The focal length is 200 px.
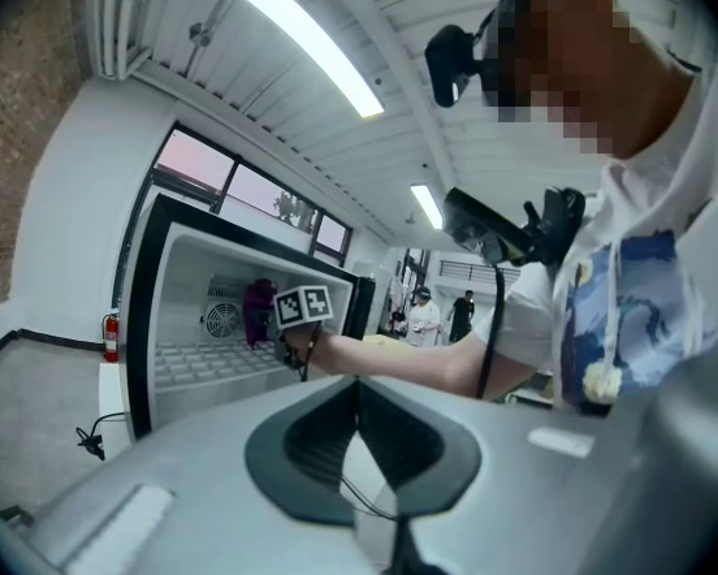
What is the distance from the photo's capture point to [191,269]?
0.278m

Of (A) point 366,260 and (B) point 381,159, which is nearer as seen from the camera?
(B) point 381,159

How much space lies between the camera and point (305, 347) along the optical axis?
0.334 meters

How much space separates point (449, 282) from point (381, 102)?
3.617m

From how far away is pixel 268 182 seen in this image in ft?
7.168

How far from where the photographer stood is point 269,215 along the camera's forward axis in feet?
7.603

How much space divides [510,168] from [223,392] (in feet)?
7.831

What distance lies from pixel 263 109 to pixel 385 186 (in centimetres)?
164.3

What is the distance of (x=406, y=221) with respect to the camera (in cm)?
255.2

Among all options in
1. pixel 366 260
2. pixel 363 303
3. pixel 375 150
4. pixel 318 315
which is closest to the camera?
pixel 318 315

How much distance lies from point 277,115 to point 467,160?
5.971ft

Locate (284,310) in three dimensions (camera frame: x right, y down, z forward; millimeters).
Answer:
(-131, 41, 332)

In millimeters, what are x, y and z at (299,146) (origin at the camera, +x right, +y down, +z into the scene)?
(-644, -1569, 1842)

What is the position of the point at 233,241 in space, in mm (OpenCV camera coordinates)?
(-121, -45, 168)

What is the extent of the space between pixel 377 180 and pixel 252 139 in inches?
58.74

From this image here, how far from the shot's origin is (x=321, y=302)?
0.349 meters

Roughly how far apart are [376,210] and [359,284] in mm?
3029

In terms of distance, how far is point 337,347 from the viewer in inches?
12.59

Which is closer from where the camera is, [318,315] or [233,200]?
[318,315]

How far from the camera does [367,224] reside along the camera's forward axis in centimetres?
335.6

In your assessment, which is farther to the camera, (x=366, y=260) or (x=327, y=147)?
(x=366, y=260)

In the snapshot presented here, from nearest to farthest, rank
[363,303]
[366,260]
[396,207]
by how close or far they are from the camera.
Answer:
[363,303] < [396,207] < [366,260]

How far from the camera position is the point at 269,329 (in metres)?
0.348
